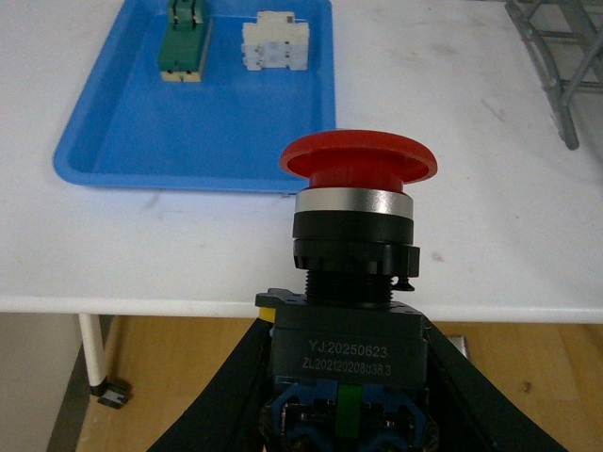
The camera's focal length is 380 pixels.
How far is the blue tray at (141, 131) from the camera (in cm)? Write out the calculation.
Real span ≈ 26.2 cm
Edges: (80, 96), (334, 96)
Span in pixels = 334 - 80 = 254 px
Distance = focal length · real span / span in pixels = 380 · 26.2 / 254 = 39.2 cm
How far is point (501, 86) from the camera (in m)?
0.455
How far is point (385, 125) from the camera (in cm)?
41.1
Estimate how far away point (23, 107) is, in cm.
41.0
